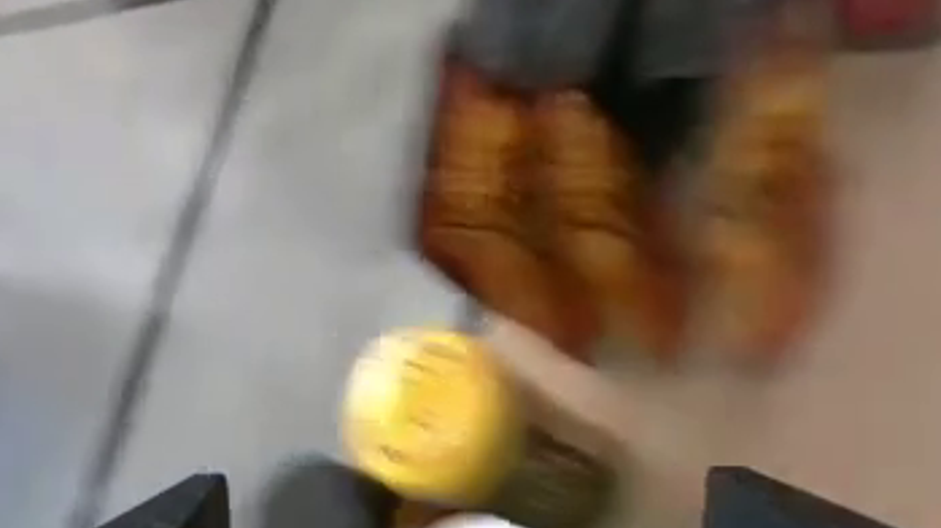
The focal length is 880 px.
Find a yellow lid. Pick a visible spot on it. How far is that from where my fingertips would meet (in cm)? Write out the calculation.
Where the fingertips would meet: pixel (466, 507), depth ~ 11.0 cm
Yellow lid: pixel (430, 402), depth ~ 24.5 cm
Ahead = object depth - fingertip depth = 24.5 - 11.0 = 13.5 cm
Right of the fingertips ~ 0.2 cm
Down from the fingertips ~ -0.6 cm
Distance = sqrt(ahead**2 + right**2 + down**2) = sqrt(13.5**2 + 0.2**2 + (-0.6)**2) = 13.5 cm
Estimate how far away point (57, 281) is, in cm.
232.6
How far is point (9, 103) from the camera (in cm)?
283.3
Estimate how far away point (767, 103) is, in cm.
23.1
